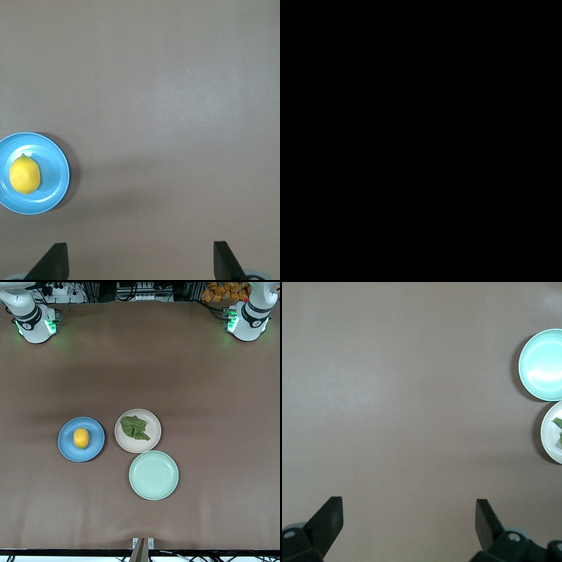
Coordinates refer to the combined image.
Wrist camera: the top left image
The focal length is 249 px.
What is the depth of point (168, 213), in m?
0.618
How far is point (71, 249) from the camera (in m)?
0.628
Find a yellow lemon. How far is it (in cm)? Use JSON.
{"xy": [23, 174], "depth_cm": 54.7}
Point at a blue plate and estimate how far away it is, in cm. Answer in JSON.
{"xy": [54, 185], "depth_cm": 60.1}
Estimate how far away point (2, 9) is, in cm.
56.9
